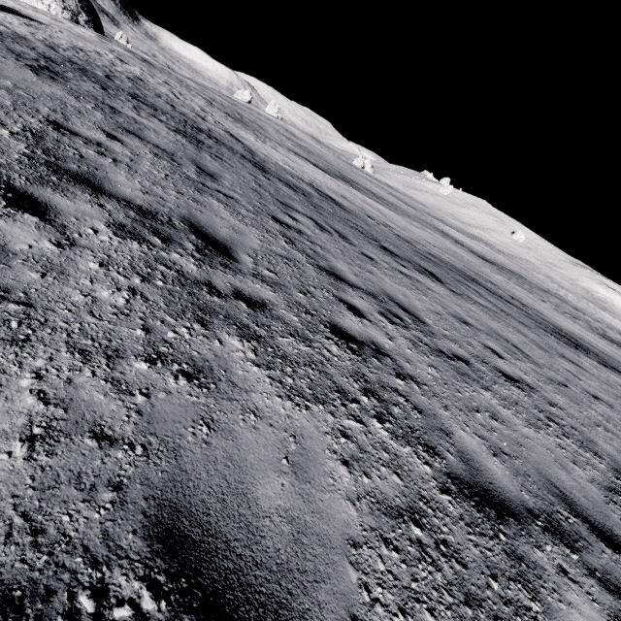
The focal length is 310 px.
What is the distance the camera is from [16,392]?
1621mm

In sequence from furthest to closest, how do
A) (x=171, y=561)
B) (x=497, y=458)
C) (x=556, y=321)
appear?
1. (x=556, y=321)
2. (x=497, y=458)
3. (x=171, y=561)

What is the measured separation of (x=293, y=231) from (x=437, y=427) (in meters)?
5.15

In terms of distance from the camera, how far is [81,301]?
234 centimetres

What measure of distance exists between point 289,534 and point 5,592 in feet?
3.86

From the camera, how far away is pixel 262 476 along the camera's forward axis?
1.92 metres

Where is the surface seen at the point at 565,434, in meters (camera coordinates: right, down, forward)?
(4.18, 2.03, 5.09)

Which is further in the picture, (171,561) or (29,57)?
(29,57)

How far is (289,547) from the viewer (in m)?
1.67

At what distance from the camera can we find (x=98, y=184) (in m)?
4.11

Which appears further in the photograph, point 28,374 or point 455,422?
point 455,422

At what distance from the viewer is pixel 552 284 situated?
5419 centimetres

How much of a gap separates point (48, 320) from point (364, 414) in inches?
102

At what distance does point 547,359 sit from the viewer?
9.05 meters

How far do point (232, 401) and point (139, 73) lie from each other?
82.1 feet

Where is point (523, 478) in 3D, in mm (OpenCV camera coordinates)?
(2359, 1865, 3439)

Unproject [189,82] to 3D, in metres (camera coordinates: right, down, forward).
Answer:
(-14.64, -27.57, 37.62)

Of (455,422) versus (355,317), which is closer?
(455,422)

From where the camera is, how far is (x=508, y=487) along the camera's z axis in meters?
3.17

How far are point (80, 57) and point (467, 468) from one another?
19798 mm

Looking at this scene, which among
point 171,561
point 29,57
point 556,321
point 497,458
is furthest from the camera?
point 556,321

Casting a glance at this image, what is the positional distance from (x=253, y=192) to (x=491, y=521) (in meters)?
8.12

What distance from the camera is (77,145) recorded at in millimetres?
4891
